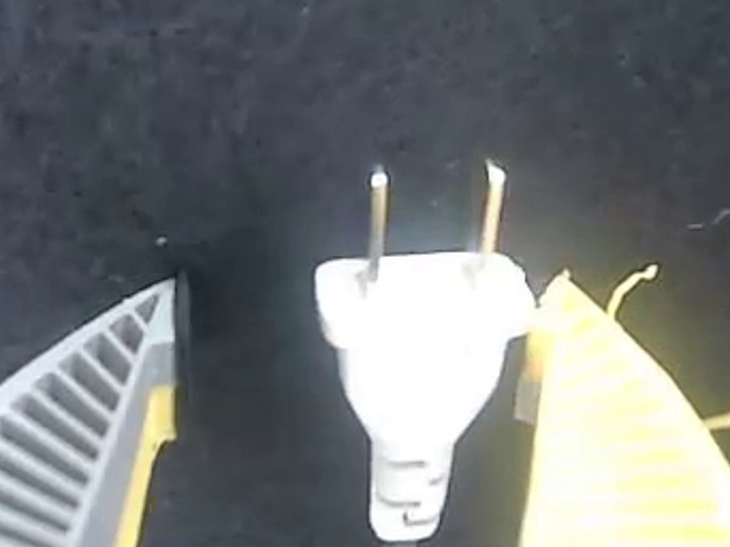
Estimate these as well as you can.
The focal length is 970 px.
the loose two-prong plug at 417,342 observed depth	11.6cm
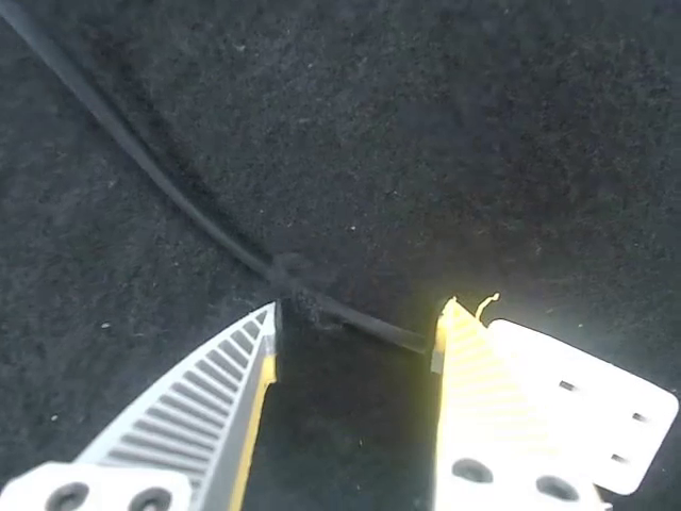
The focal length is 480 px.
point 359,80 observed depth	12.5cm
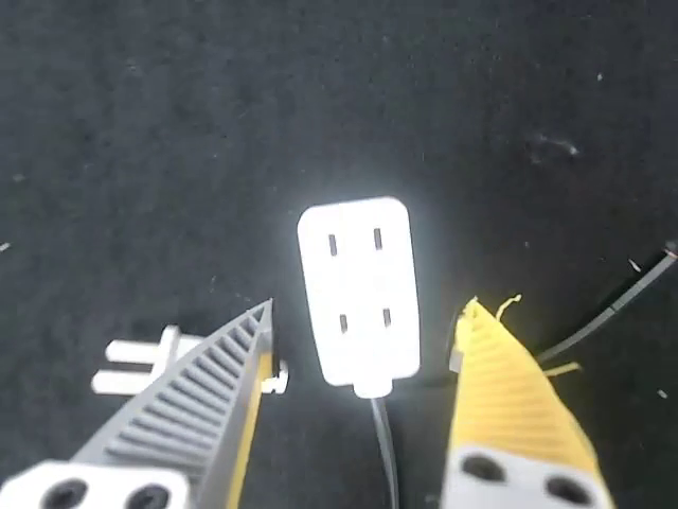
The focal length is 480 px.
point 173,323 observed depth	14.8cm
